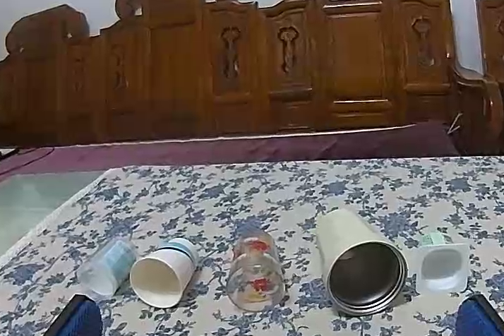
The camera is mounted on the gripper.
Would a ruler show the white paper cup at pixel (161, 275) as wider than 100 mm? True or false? False
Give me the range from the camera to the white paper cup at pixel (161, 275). It's roughly 501 mm from the lens.
